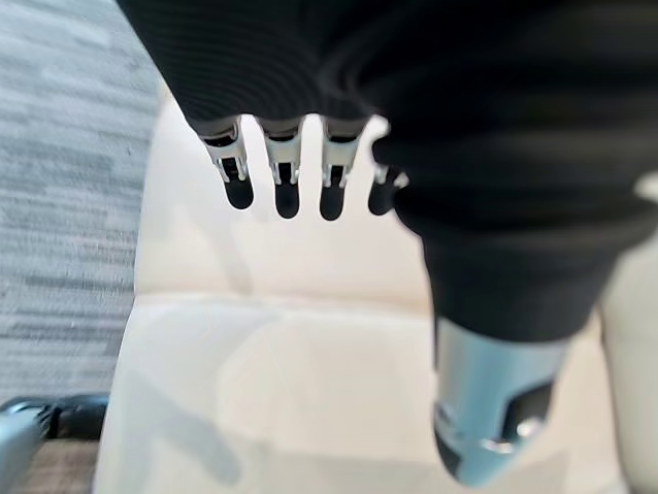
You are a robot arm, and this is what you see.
Is the spot at <556, 74> further away from the camera than the spot at <594, 427>? Yes or no?

No

Is the distance from the camera to the spot at <325, 89> greater than the distance to the spot at <631, 215>? Yes or no?

Yes

depth of the spot at <469, 386>
(in cm)

6.7 centimetres

Range to the spot at <451, 327>? (in cm)

6.5 centimetres

Is the spot at <451, 456> in excess of 20 centimetres from the lens? Yes or no?

No

In three-dimensional space, how far apart are the spot at <325, 89> and the spot at <469, 386>? (in cm)

7.1 centimetres

how far the spot at <631, 215> from the spot at <594, 427>
(in cm)

45.0 centimetres

